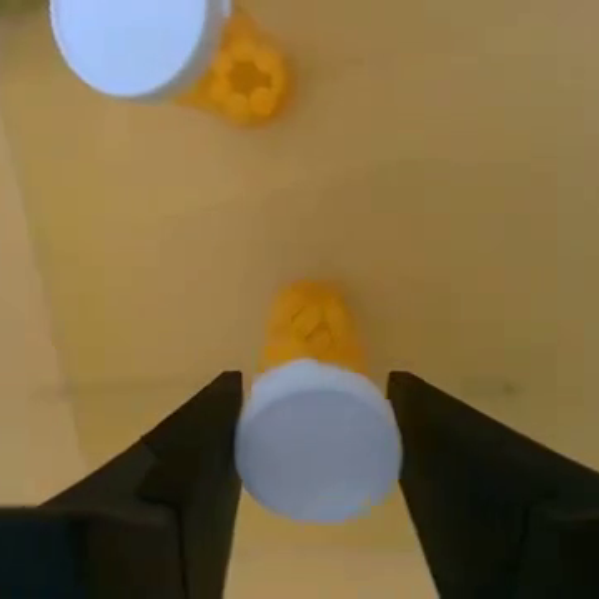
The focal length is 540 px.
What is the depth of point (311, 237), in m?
0.139
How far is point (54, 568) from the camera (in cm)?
3.6
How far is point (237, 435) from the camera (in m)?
0.085
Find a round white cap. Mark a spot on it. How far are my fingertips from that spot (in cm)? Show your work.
Where the fingertips would meet: at (318, 398), depth: about 11.0 cm
Round white cap: at (318, 438), depth: about 8.2 cm
Forward = object depth - fingertip depth = 8.2 - 11.0 = -2.8 cm
Right of the fingertips: about -0.3 cm
Down from the fingertips: about 0.1 cm
Total distance = sqrt(forward^2 + right^2 + down^2) = sqrt((-2.8)^2 + (-0.3)^2 + 0.1^2) = 2.8 cm
